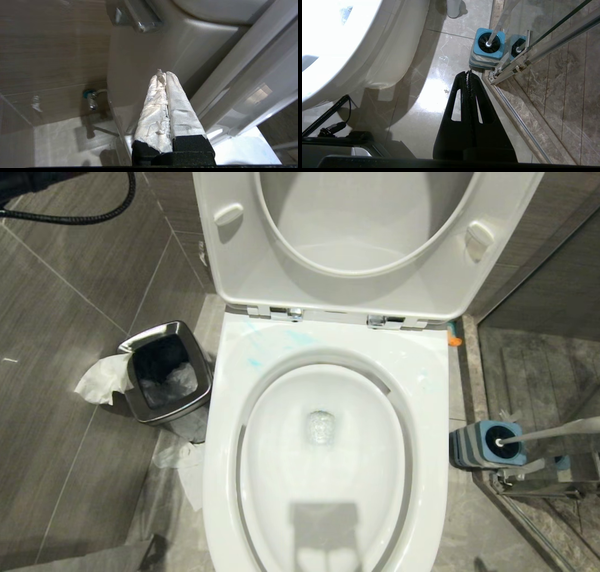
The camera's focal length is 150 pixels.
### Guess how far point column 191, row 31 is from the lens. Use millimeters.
approximately 121mm

